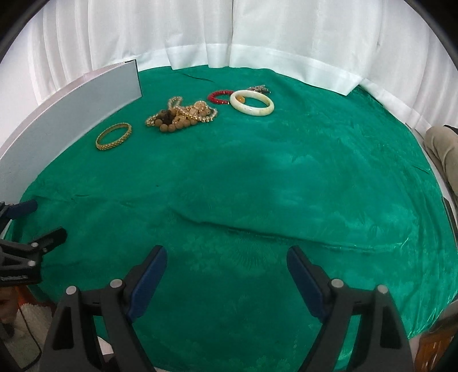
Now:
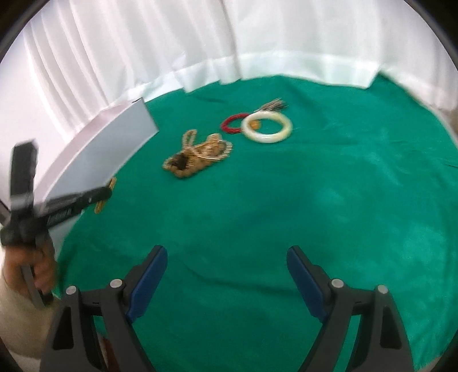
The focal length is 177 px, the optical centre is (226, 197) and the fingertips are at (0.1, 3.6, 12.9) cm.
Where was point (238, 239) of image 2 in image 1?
[225, 185]
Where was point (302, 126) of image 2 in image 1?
[285, 108]
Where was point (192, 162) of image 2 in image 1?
[178, 120]
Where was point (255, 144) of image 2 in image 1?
[239, 114]
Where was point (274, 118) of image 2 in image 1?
[260, 97]
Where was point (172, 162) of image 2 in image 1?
[158, 117]
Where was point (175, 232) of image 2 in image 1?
[155, 176]
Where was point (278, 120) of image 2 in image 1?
[264, 100]
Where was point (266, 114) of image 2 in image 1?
[253, 92]
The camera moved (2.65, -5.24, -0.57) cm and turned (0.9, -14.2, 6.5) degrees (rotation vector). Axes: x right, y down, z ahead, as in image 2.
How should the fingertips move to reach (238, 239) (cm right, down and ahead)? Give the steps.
Match in image 1: (225, 185)
Lens distortion: small
Without the rotation = (225, 185) rotated by (-0.9, 14.2, -6.5) degrees = (268, 185)
Parallax in y = 185 - 239 = -54 px
Pixels from centre = 185 - 197 = -12 px
Depth = (focal length * move down - pixels from centre * move ahead) / parallax = (177 * (-5.24) - (-12) * (-0.57)) / (-54) = (-927.48 - 6.84) / (-54) = -934.32 / (-54) = 17.3 cm
Right of the camera: about 1.2 cm
Down from the camera: about 4.3 cm
Offset = (right, down, depth) - fingertips = (1.2, 4.3, 17.3) - (0.1, 3.6, 12.9) = (1.1, 0.7, 4.4) cm
Would the fingertips close on that exact spot? no
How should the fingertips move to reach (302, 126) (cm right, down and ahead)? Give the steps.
Match in image 1: (285, 108)
Lens distortion: too large to triangulate
Depth: about 24.9 cm
Right of the camera: about 12.1 cm
Down from the camera: about -11.4 cm
Offset = (right, down, depth) - fingertips = (12.1, -11.4, 24.9) - (0.1, 3.6, 12.9) = (12.0, -15.0, 12.0) cm
Would the fingertips close on that exact spot? no
